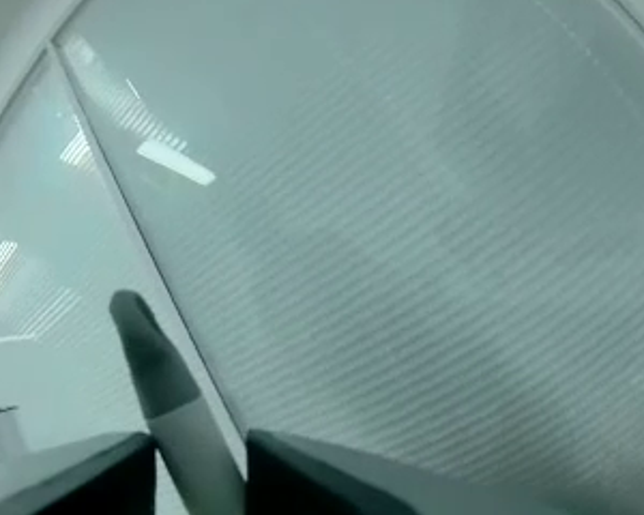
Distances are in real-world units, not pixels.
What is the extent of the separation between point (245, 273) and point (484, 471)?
569mm

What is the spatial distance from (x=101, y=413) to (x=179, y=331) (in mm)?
367

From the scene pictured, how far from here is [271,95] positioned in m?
0.623

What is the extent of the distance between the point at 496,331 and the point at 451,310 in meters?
0.083

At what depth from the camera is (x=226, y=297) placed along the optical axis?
0.620 m

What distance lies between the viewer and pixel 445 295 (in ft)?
1.815

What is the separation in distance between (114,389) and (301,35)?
93.1 cm

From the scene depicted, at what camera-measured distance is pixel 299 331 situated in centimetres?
59.2

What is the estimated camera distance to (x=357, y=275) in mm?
580

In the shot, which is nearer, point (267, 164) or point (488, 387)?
point (488, 387)

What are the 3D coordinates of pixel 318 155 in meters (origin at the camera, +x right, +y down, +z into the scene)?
(-0.001, -0.188, 0.602)

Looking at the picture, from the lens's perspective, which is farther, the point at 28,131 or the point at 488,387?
the point at 28,131

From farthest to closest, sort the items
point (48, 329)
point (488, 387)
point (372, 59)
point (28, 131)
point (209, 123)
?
point (28, 131)
point (48, 329)
point (209, 123)
point (372, 59)
point (488, 387)

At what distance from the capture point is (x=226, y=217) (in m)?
0.629

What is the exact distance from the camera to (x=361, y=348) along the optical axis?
1.878 feet

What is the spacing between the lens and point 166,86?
0.671m

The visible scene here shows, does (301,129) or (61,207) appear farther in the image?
(61,207)

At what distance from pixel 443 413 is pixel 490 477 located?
0.513 ft

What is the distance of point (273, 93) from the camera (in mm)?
622

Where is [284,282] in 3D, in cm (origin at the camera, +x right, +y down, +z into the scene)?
(-6.8, 4.6, 60.3)

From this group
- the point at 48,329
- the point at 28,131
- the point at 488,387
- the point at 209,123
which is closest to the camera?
the point at 488,387

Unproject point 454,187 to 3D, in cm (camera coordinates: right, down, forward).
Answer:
(22.4, -11.6, 55.9)

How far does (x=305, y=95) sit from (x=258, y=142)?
0.130m
